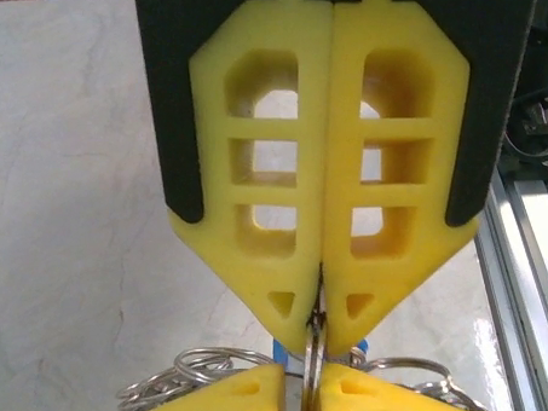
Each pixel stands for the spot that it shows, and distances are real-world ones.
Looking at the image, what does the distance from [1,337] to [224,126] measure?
31.1cm

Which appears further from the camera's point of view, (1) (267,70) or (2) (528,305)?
(2) (528,305)

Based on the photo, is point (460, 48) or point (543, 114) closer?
point (460, 48)

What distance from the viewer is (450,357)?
26.9 cm

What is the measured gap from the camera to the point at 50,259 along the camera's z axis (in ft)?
1.15

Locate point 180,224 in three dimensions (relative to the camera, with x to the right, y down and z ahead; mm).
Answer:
(-15, 3, 80)

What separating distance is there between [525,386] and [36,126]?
17.62 inches

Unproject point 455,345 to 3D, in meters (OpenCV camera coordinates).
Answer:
(0.107, 0.082, 0.274)

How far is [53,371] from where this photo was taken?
0.965 ft

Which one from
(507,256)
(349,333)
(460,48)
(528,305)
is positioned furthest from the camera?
(507,256)

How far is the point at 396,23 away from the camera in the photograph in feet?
0.21

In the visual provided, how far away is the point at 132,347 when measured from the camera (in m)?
0.30

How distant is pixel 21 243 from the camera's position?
1.191 ft

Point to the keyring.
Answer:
(312, 352)

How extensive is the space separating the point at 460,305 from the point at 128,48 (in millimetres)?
427

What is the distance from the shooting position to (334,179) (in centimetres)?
7.5

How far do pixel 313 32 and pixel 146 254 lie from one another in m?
0.30

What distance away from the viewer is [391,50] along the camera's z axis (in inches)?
2.63
